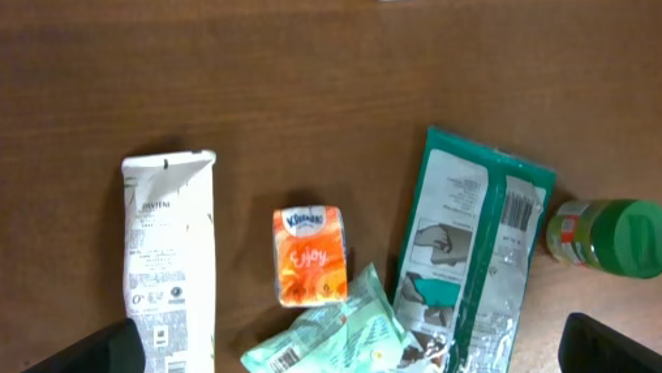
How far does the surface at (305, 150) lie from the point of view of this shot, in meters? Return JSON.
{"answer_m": 0.367}
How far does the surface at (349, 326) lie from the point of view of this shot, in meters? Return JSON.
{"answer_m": 0.332}
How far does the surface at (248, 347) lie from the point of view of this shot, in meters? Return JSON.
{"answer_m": 0.350}
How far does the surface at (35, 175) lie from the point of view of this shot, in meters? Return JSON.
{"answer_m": 0.326}
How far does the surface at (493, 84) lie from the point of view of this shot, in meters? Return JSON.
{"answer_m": 0.406}
